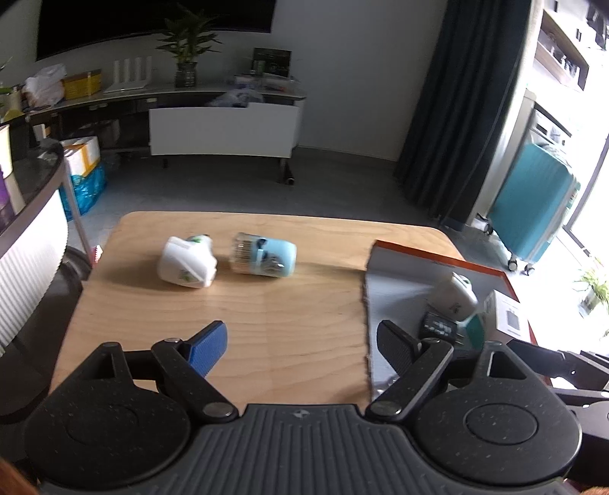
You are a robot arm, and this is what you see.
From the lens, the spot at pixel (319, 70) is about 120.2 cm away.
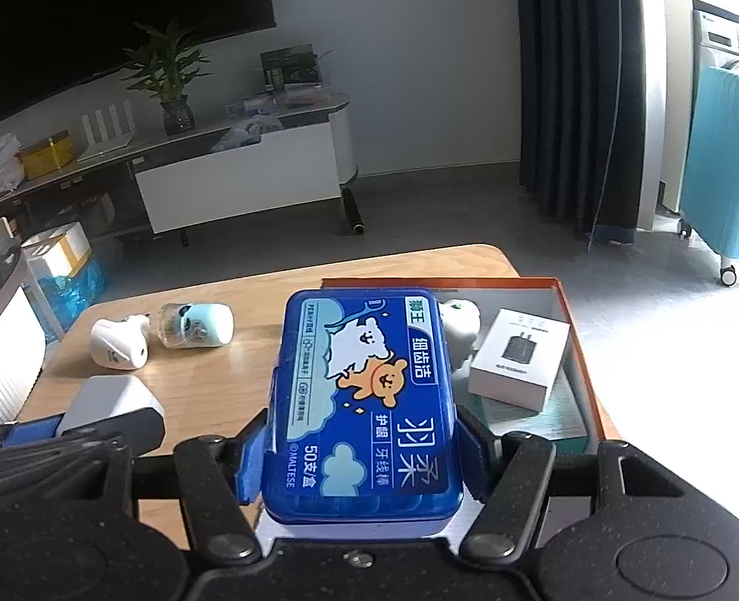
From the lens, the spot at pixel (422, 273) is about 49.8 cm away.
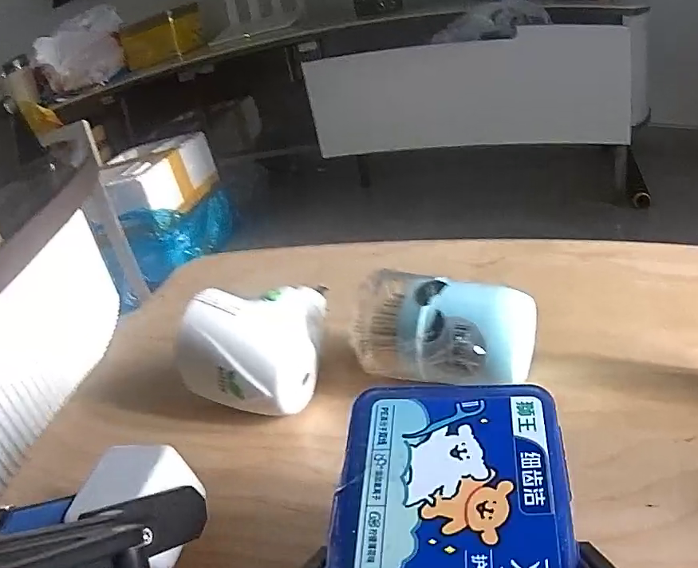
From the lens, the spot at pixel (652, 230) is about 102.4 cm away.
